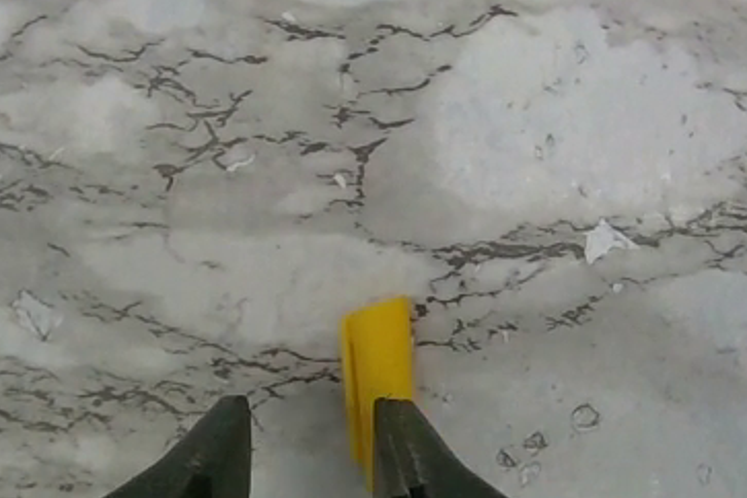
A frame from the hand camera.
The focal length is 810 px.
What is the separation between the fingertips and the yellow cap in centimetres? 2.6cm
